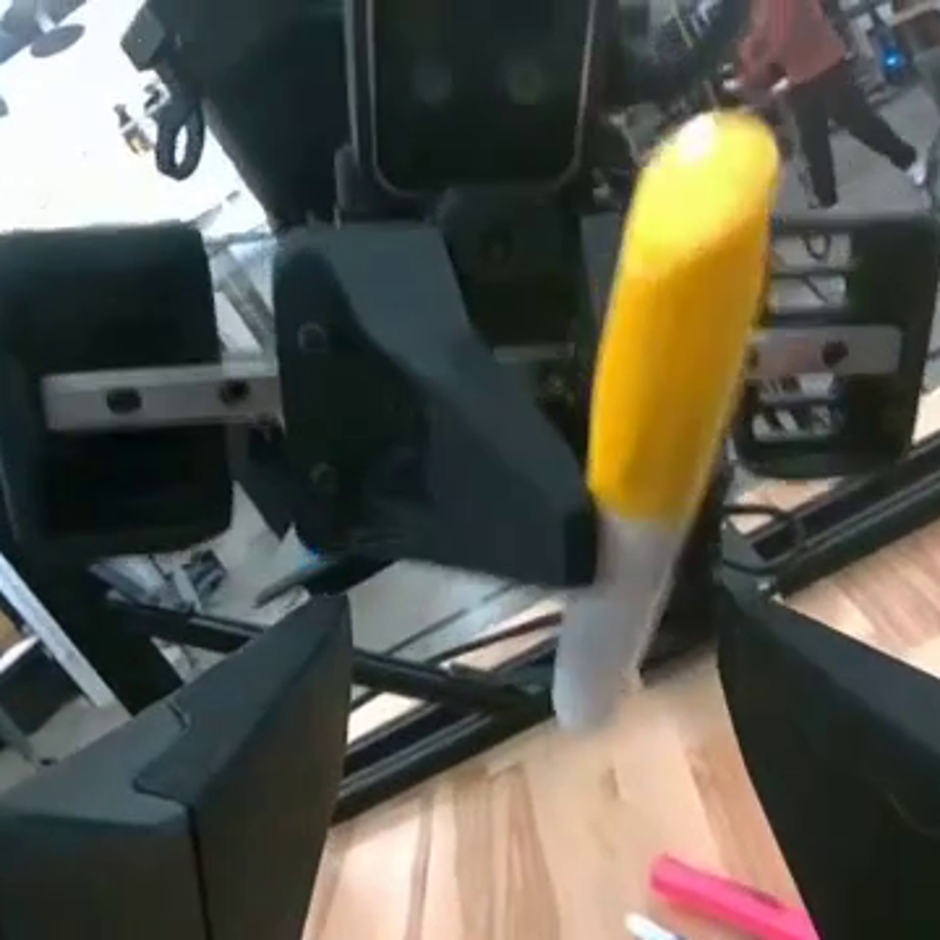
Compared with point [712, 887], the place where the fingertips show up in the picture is higher.
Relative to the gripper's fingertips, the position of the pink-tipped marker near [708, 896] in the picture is lower.
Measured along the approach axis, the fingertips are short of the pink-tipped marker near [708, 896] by 7.6 in.
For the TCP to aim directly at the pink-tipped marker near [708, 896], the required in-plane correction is 4.1 in to the right and 10.1 in down.
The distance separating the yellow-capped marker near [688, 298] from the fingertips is 2.1 in.
